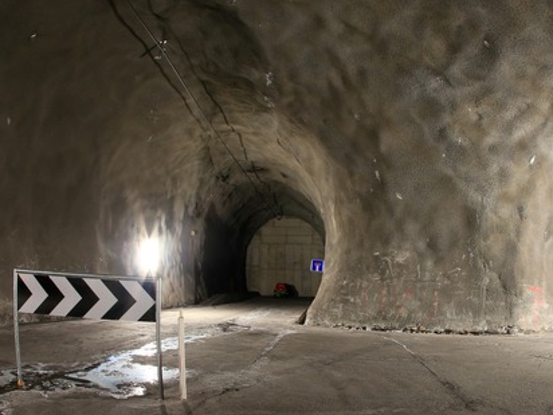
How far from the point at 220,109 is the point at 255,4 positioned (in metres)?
4.10

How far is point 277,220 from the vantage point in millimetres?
25211

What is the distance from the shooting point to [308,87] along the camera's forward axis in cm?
971

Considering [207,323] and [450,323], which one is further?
[207,323]

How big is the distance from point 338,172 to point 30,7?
204 inches

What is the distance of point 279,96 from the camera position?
1032 cm

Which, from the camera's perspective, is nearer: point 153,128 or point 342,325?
point 342,325

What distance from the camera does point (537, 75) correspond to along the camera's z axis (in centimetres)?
784

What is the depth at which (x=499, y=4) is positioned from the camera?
23.2ft

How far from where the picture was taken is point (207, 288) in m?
18.4

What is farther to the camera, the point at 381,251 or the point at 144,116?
the point at 144,116

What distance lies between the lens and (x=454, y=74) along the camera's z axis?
8254 millimetres

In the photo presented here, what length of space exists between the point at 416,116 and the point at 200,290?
10428mm

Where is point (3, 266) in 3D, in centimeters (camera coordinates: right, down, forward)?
(-435, 96, 1011)

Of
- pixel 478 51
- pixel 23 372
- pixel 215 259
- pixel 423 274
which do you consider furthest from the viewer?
pixel 215 259

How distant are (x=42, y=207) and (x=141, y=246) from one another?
3325 millimetres

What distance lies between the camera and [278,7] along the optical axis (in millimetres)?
8483

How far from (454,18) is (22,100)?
6.55m

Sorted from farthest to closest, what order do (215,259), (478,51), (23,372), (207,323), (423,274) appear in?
(215,259) > (207,323) > (423,274) > (478,51) > (23,372)

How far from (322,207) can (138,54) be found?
4.59 metres

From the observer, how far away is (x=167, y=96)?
11644 mm

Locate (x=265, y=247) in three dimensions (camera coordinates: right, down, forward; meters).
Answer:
(-0.45, 1.71, 25.43)

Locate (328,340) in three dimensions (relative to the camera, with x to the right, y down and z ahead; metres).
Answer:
(0.72, 1.85, 8.25)
